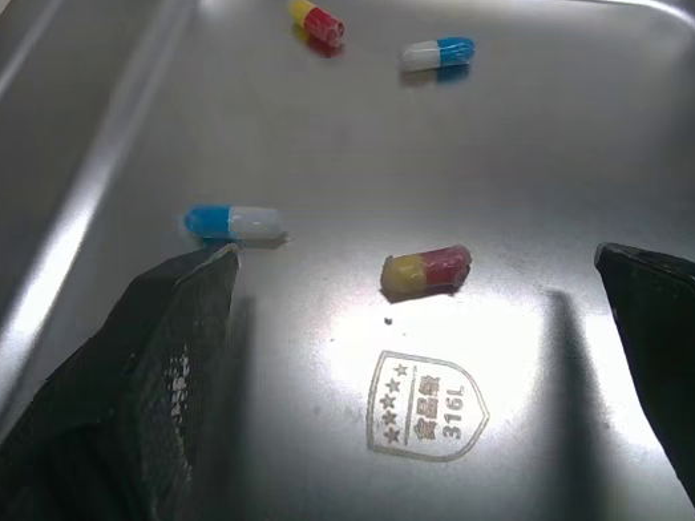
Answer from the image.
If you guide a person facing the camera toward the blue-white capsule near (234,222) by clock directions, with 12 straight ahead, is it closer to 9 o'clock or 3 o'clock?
3 o'clock
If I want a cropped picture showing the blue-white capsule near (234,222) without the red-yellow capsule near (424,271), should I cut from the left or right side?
right
